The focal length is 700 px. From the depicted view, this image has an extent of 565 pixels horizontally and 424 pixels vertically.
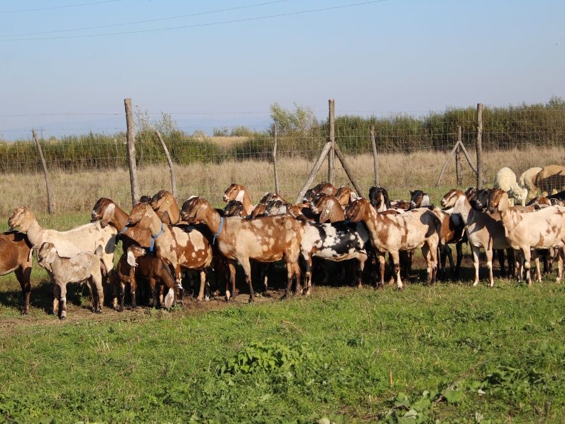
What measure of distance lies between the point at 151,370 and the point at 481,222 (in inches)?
257

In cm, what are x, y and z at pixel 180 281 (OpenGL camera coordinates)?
(-175, -119, -1185)

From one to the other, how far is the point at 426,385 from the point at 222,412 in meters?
2.08

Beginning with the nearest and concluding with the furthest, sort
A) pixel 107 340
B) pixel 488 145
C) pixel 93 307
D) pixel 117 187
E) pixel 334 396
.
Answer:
pixel 334 396 < pixel 107 340 < pixel 93 307 < pixel 117 187 < pixel 488 145

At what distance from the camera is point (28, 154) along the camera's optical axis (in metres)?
25.5

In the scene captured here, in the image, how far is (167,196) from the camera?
12499 millimetres

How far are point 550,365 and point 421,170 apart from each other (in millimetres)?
19349

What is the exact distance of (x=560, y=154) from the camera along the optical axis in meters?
26.4

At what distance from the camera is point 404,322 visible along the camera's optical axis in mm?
9365

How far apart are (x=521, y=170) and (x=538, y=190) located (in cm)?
613

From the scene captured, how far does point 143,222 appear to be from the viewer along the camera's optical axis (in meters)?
11.5

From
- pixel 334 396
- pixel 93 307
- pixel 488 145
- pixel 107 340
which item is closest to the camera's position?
pixel 334 396

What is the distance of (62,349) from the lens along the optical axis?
30.0ft

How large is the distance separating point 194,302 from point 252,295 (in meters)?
1.00

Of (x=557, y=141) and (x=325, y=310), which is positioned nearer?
(x=325, y=310)

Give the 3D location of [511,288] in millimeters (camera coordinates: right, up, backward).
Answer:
(3718, -1236, -11328)

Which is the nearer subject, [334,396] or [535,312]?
[334,396]

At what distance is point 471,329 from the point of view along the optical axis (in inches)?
347

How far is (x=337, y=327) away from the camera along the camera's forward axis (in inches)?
369

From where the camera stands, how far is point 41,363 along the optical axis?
28.0 feet

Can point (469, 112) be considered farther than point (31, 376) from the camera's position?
Yes

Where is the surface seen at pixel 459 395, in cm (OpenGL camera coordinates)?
(169, -175, -664)

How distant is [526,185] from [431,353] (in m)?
14.3
